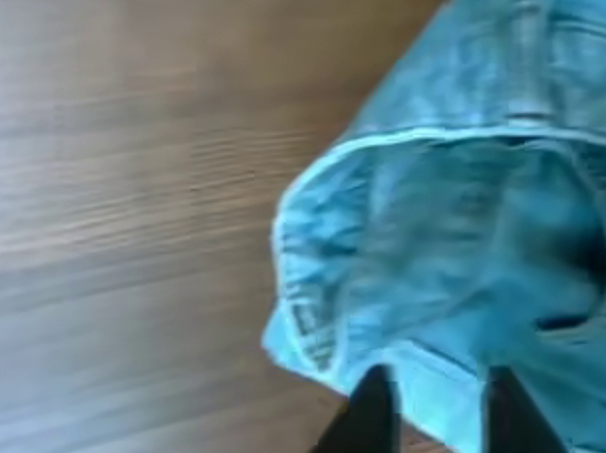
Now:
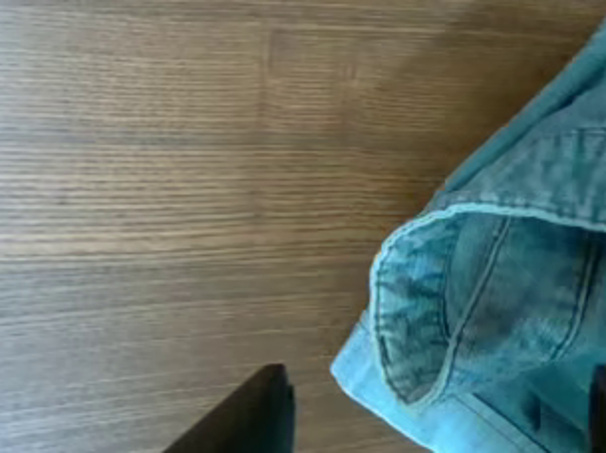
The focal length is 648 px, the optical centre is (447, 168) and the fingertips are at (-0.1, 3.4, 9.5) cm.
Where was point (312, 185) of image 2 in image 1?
[203, 154]
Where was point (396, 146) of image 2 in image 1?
[288, 98]
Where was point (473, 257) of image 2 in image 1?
[387, 202]
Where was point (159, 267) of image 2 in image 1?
[56, 264]
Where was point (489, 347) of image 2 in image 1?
[381, 295]
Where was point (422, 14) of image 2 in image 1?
out of view
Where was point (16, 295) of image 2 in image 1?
out of view
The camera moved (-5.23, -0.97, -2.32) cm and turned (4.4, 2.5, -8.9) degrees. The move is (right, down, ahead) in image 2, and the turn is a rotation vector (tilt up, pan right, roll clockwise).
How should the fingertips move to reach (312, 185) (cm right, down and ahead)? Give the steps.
Same point in image 1: (203, 154)
Lens distortion: small
Without the rotation = (203, 154) rotated by (-4.4, -2.5, 8.9) degrees = (172, 163)
Parallax in x = 172 - 312 = -140 px
Pixels from centre = 172 - 447 = -275 px
Depth = (focal length * move right - pixels from centre * move ahead) / parallax = (648 * (-5.23) - (-275) * (-2.32)) / (-140) = (-3389.04 - 638) / (-140) = -4027.04 / (-140) = 28.8 cm
Right of the camera = (x - centre x) * depth / focal length = (312 - 447) * 28.8 / 648 = -6.0 cm
Down from the camera = (y - centre y) * depth / focal length = (185 - 168) * 28.8 / 648 = 0.8 cm
From the fingertips = (right, down, depth) - fingertips = (-6.0, 0.8, 28.8) - (-0.1, 3.4, 9.5) = (-5.9, -2.6, 19.3) cm
Between the fingers? no
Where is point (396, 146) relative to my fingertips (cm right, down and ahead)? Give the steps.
Same point in image 1: (288, 98)
Lens distortion: small
Without the rotation = (288, 98) rotated by (-4.4, -2.5, 8.9) degrees = (268, 121)
Parallax in x = 268 - 396 = -128 px
Pixels from centre = 268 - 447 = -179 px
Depth = (focal length * move right - pixels from centre * move ahead) / parallax = (648 * (-5.23) - (-179) * (-2.32)) / (-128) = (-3389.04 - 415.28) / (-128) = -3804.32 / (-128) = 29.7 cm
Right of the camera = (x - centre x) * depth / focal length = (396 - 447) * 29.7 / 648 = -2.3 cm
Down from the camera = (y - centre y) * depth / focal length = (146 - 168) * 29.7 / 648 = -1.0 cm
From the fingertips = (right, down, depth) - fingertips = (-2.3, -1.0, 29.7) - (-0.1, 3.4, 9.5) = (-2.2, -4.4, 20.2) cm
Between the fingers? no
